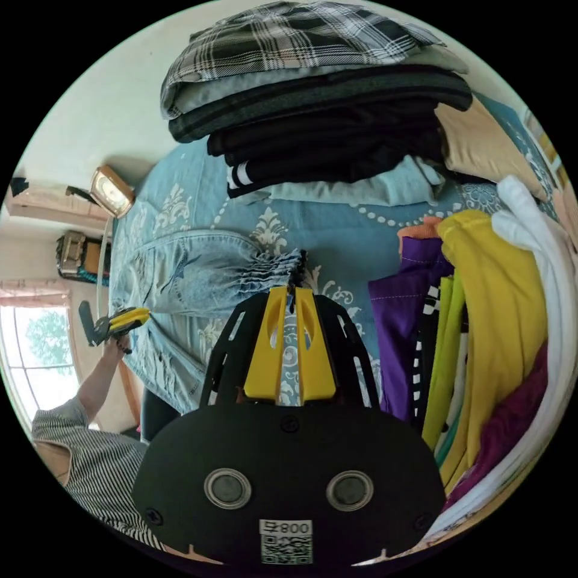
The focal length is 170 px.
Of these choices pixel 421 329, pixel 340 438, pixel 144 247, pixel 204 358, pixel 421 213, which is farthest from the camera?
pixel 144 247

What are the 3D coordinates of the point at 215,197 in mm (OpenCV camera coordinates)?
(-196, -246, 368)

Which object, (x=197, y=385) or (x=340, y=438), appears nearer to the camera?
(x=340, y=438)

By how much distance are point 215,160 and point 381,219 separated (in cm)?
48.4

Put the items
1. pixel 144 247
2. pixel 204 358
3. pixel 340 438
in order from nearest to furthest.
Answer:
pixel 340 438
pixel 204 358
pixel 144 247

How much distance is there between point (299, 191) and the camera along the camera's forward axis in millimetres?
255

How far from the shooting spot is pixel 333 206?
256 millimetres

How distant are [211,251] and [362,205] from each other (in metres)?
0.32

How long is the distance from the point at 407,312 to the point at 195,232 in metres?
0.48

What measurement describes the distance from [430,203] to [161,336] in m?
0.74

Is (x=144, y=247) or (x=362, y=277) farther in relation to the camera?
(x=144, y=247)

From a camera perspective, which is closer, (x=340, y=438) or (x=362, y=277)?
(x=340, y=438)

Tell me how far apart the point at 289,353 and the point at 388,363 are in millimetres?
159

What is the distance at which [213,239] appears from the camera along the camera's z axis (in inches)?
13.80

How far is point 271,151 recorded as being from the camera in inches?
7.69

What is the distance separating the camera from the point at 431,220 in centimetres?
15.3

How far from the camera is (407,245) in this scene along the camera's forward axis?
0.518 feet

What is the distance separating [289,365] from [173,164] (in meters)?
0.87

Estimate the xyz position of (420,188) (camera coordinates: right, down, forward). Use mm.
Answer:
(181, -148, 170)

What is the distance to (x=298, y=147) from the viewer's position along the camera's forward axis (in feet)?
0.62

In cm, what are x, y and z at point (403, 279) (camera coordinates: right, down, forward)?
(12.5, -1.6, 16.6)

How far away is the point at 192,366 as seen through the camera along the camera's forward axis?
0.36 m

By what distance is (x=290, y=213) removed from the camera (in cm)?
28.5
